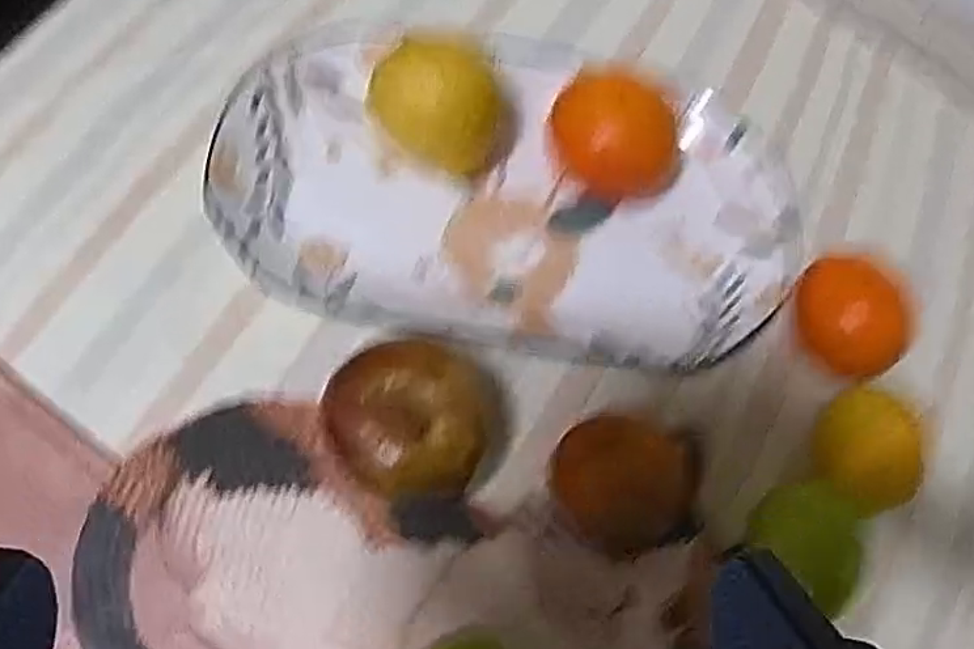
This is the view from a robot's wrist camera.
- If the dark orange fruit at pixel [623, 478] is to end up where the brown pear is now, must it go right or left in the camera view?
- left
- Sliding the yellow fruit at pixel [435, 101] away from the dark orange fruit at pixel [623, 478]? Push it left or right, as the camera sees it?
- left
